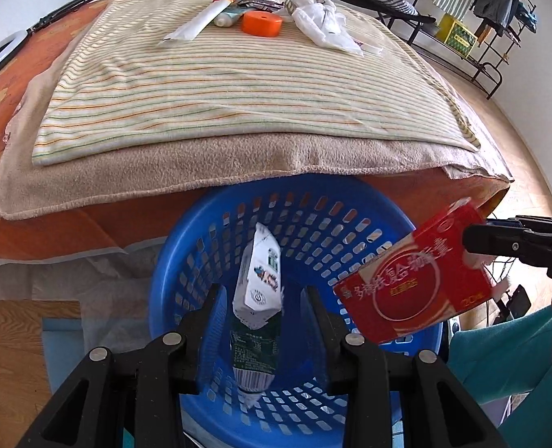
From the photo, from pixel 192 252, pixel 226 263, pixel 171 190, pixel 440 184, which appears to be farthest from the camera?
pixel 226 263

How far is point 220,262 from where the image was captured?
31.1cm

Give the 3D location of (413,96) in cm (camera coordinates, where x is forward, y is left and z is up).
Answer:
(25.2, -17.6, 16.1)

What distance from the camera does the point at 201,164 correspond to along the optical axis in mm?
145

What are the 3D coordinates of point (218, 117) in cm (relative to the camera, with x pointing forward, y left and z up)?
(15.0, 3.7, 7.0)

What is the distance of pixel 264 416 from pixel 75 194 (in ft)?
0.788

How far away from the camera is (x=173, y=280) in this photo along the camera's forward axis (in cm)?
17.4

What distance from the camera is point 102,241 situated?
0.232 metres

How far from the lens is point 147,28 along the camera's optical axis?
19.8 centimetres

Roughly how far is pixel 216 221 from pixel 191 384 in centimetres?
17.2

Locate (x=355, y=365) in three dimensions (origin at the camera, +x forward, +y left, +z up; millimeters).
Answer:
(70, -27, -46)

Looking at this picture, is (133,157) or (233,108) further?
(233,108)

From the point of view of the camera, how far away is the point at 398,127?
7.82 inches

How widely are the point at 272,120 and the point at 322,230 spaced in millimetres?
184

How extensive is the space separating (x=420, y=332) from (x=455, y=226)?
0.403 feet

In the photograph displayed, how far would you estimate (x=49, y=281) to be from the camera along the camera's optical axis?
1.055 feet

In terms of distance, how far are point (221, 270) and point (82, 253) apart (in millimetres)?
196

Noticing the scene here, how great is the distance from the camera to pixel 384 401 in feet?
0.166

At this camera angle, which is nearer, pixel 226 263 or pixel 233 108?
pixel 233 108

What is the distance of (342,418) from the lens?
170 millimetres

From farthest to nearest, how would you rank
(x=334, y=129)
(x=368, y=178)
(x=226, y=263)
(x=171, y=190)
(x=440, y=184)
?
1. (x=226, y=263)
2. (x=440, y=184)
3. (x=368, y=178)
4. (x=334, y=129)
5. (x=171, y=190)

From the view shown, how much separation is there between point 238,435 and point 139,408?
0.123 meters

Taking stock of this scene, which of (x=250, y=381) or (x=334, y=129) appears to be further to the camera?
(x=334, y=129)
